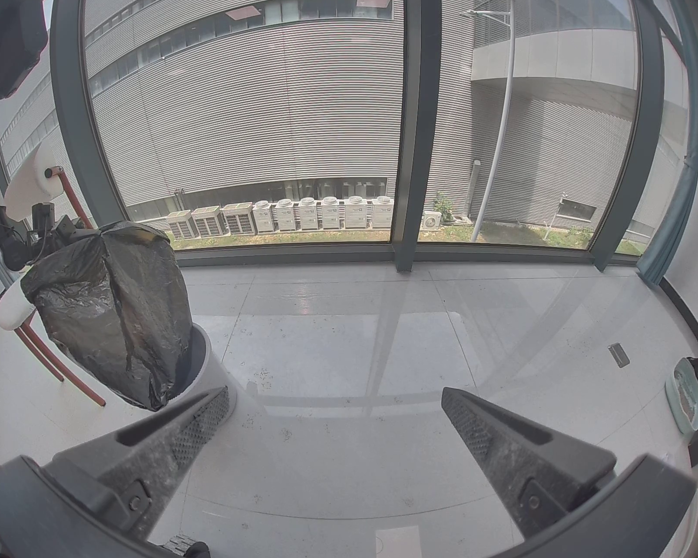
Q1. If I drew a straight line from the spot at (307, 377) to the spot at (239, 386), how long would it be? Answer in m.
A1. I get 0.207 meters.

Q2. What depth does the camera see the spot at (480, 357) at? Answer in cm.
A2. Looks like 65.2 centimeters.

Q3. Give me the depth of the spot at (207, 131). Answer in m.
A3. Close to 0.709 meters.

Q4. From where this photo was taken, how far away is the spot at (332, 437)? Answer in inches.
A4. The spot at (332, 437) sits about 19.4 inches away.

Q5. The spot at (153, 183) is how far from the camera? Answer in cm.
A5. Estimated at 80.4 centimeters.

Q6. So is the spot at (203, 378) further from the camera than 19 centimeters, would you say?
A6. yes

